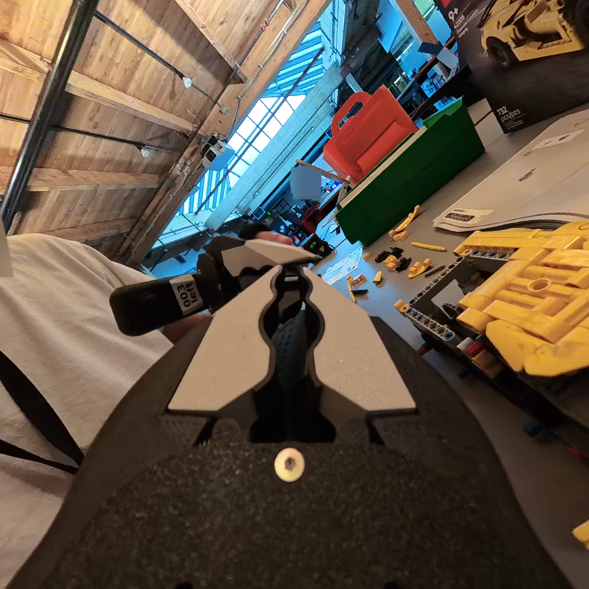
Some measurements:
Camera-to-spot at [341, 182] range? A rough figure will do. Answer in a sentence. The spot at [341, 182] sits about 1.0 meters away.
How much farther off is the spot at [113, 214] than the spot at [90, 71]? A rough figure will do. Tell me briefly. Approximately 1.9 meters.
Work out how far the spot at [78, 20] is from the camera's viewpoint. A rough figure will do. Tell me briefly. Depth: 1.9 meters.
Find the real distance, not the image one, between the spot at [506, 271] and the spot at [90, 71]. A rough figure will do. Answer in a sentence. My estimate is 4.1 meters.
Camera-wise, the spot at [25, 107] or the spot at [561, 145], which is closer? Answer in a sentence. The spot at [561, 145] is nearer the lens.
